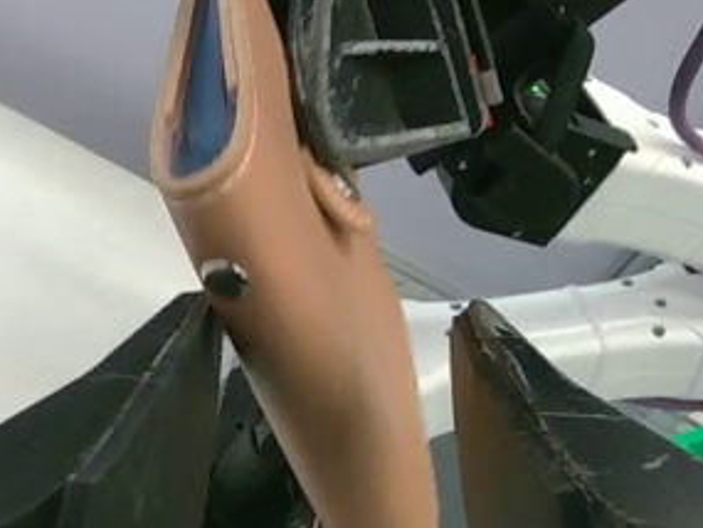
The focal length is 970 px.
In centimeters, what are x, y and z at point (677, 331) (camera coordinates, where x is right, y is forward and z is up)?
(16.7, 50.3, -3.4)

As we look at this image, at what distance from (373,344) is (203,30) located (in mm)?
60

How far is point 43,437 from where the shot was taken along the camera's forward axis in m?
0.089

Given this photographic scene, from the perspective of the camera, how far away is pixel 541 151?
35.0cm

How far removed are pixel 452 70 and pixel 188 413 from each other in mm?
144

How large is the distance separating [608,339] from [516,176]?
6.89 inches

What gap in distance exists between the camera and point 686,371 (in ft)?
1.676

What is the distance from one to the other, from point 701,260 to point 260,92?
0.352 m

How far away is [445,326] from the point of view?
1.611 ft

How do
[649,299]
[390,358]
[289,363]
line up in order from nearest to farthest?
[289,363]
[390,358]
[649,299]

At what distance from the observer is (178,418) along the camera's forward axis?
11.2cm

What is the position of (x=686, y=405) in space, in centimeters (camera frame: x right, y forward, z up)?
(18.2, 53.4, -7.6)

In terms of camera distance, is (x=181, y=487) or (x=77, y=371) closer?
(x=181, y=487)

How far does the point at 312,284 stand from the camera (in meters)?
0.151

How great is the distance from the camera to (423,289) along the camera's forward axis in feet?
2.771

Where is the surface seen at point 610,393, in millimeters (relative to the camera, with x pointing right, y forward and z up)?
(136, 518, -68)

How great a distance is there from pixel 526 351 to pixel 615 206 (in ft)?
0.969

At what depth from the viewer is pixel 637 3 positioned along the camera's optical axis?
69.9 cm

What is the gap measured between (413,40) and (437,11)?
11 mm

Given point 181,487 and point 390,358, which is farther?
point 390,358

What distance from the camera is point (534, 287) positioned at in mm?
873

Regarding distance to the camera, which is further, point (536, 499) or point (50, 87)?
point (50, 87)

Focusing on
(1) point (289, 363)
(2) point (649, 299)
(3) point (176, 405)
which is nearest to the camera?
(3) point (176, 405)
